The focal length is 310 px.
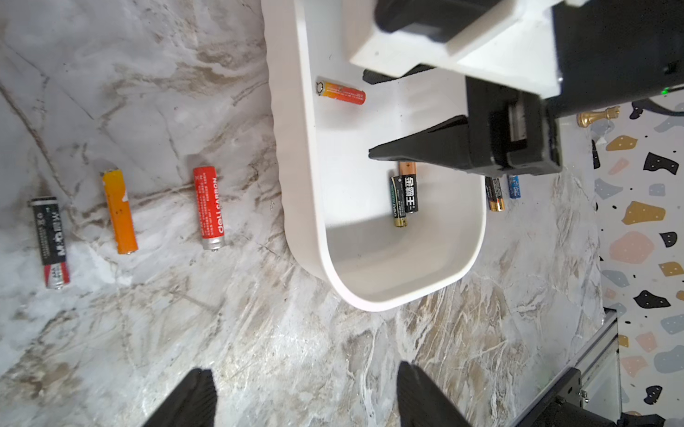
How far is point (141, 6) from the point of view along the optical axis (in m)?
0.17

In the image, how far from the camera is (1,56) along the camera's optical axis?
5.19 inches

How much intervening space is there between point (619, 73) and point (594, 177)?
0.66 meters

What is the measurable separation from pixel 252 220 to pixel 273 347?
8.8 cm

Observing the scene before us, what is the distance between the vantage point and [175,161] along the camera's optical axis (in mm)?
181

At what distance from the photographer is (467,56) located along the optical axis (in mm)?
112

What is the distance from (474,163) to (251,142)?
0.460 feet

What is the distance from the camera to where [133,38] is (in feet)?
0.55

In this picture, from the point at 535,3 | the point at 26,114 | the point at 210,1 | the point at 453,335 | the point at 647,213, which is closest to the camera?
the point at 535,3

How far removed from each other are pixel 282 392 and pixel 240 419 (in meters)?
0.03

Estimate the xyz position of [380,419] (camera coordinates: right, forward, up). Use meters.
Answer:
(0.032, 0.289, -0.173)

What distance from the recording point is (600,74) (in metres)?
0.13

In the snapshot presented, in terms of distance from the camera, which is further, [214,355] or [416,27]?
[214,355]

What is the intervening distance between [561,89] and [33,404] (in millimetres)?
282

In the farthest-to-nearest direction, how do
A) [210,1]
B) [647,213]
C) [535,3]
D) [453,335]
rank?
1. [647,213]
2. [453,335]
3. [210,1]
4. [535,3]

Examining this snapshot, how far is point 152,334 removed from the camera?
0.17 m

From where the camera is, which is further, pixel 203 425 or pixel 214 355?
pixel 214 355

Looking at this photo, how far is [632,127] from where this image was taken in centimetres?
61.5

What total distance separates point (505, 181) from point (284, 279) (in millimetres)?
325

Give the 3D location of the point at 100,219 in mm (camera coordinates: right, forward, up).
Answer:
(-134, 158, -3)

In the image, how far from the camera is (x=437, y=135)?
0.547 feet

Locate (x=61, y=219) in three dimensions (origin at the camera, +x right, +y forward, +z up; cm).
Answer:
(-14.7, 14.7, -0.3)

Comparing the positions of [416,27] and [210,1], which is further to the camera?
[210,1]
